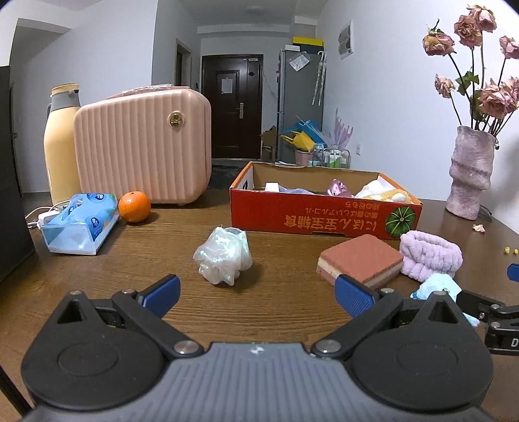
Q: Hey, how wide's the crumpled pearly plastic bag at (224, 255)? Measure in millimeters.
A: I'd say 69 millimeters.
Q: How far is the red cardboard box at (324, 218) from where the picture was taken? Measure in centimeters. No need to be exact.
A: About 38 centimeters.
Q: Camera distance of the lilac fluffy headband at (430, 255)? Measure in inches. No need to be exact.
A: Around 10 inches.
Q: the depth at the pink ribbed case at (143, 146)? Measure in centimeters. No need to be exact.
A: Roughly 42 centimeters.
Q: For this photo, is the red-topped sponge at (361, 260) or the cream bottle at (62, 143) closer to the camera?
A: That would be the red-topped sponge.
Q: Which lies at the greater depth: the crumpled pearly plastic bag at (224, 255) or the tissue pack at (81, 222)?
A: The tissue pack is further away.
